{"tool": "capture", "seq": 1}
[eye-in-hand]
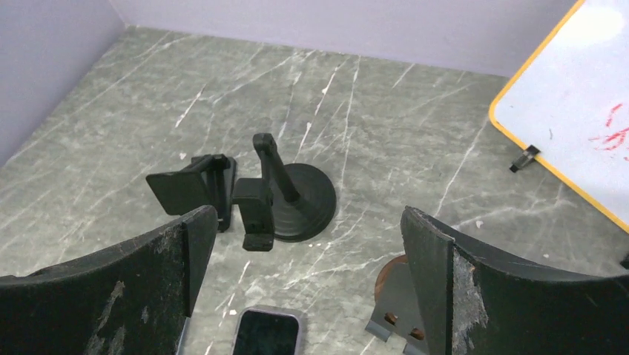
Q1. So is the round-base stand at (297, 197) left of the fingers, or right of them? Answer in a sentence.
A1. The side of the gripper that the round-base stand at (297, 197) is on is the left.

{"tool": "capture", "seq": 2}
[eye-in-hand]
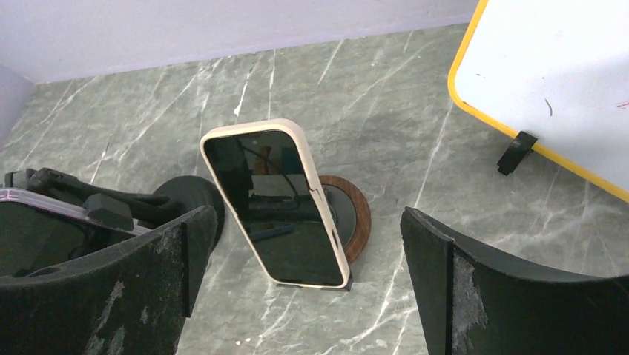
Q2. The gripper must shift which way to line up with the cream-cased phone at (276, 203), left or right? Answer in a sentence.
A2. The side of the gripper that the cream-cased phone at (276, 203) is on is the left.

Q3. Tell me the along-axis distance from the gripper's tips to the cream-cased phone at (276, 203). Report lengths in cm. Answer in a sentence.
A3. In the pointing direction, the distance still to close between the jaws and the cream-cased phone at (276, 203) is 5.0 centimetres.

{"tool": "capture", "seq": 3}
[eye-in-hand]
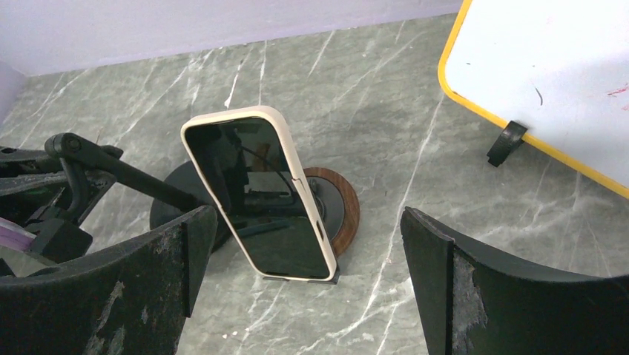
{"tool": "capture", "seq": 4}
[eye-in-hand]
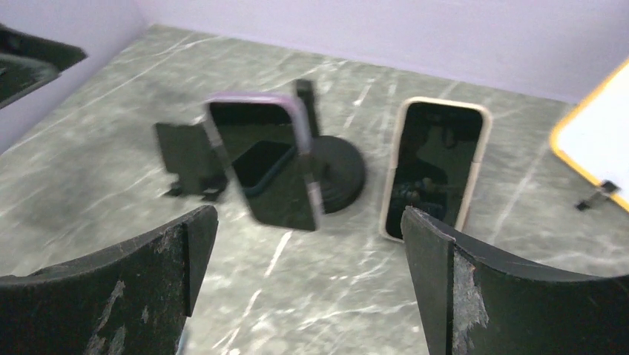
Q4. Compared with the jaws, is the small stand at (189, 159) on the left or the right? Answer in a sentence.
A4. To bring the tool in line with the small stand at (189, 159), nudge it left.

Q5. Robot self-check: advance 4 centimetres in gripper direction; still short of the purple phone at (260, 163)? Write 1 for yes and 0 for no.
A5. 1

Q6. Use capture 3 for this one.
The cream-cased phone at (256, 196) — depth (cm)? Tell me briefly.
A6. The depth of the cream-cased phone at (256, 196) is 22.5 centimetres.

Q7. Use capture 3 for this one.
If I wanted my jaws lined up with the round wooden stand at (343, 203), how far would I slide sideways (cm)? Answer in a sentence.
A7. The side-to-side move that centers the gripper on the round wooden stand at (343, 203) is 2.6 centimetres right.

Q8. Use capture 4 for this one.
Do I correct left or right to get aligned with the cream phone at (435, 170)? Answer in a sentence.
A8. Compared with the jaws, the cream phone at (435, 170) is off to the right.

